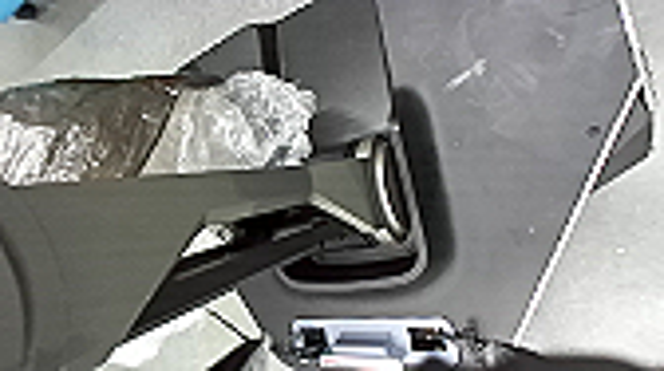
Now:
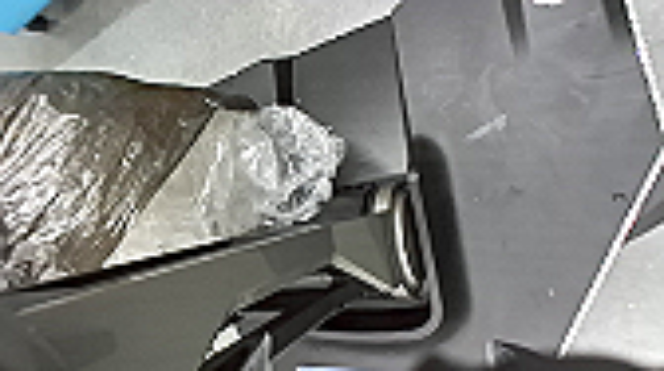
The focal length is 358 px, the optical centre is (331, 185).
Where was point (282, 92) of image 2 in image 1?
[267, 57]
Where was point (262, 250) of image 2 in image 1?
[233, 180]
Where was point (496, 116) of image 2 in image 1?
[475, 61]
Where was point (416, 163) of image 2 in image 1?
[398, 114]
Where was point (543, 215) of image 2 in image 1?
[522, 155]
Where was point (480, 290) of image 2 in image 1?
[463, 232]
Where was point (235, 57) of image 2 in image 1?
[223, 30]
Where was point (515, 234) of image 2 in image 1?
[496, 176]
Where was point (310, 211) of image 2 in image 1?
[293, 163]
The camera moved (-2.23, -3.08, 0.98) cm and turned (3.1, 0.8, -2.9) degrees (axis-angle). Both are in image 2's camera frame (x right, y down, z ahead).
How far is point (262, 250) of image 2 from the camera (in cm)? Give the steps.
In image 1: (233, 180)
Lens distortion: small
With the camera's turn undone = (233, 180) rotated by (-3.1, -0.8, 2.9) degrees = (227, 194)
Parallax in y = 194 - 250 = -56 px
Pixels from centre = 194 - 185 = 9 px
Depth = (focal length * move down - pixels from centre * move ahead) / parallax = (358 * (-3.08) - 9 * 0.98) / (-56) = (-1102.64 - 8.82) / (-56) = -1111.46 / (-56) = 19.8 cm
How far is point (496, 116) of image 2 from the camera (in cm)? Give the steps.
In image 1: (475, 61)
Lens distortion: small
With the camera's turn undone = (475, 61) rotated by (-3.1, -0.8, 2.9) degrees = (472, 90)
Parallax in y = 90 - 116 = -26 px
Pixels from centre = 90 - 185 = -95 px
Depth = (focal length * move down - pixels from centre * move ahead) / parallax = (358 * (-3.08) - (-95) * 0.98) / (-26) = (-1102.64 - (-93.1)) / (-26) = -1009.54 / (-26) = 38.8 cm
